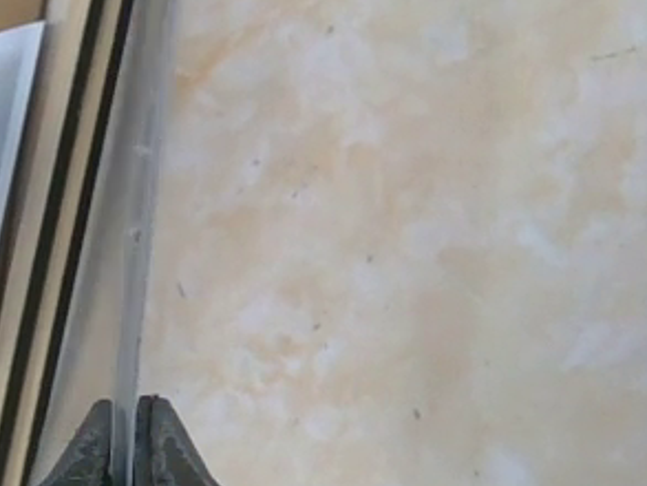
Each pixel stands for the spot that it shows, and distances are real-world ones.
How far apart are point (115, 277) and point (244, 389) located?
8.6cm

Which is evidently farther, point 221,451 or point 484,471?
point 221,451

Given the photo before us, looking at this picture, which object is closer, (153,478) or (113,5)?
(153,478)

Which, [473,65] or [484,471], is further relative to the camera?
[473,65]

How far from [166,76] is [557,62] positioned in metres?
0.169

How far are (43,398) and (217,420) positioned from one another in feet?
0.317

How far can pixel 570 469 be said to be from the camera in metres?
0.268

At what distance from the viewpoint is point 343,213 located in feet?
1.092

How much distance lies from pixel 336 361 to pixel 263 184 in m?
0.077

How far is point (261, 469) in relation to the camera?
0.323 meters

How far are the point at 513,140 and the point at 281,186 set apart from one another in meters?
0.087

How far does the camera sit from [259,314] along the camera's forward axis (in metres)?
0.342

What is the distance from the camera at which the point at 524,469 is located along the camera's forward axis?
0.902 feet

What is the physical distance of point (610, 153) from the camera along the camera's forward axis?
0.942ft

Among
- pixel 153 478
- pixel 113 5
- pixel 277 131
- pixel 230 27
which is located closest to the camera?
pixel 153 478

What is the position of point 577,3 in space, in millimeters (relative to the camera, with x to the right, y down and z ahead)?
(74, -71, 306)

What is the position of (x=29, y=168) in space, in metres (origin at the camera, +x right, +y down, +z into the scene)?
(-0.142, -0.036, 0.447)

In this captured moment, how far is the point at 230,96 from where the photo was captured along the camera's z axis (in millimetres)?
380

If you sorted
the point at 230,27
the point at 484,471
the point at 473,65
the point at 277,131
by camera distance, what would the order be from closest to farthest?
1. the point at 484,471
2. the point at 473,65
3. the point at 277,131
4. the point at 230,27

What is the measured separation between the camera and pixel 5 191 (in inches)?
17.51

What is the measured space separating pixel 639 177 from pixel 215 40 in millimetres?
183

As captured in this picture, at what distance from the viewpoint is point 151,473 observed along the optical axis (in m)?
0.107

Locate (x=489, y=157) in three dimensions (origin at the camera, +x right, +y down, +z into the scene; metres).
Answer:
(0.049, -0.026, 0.308)
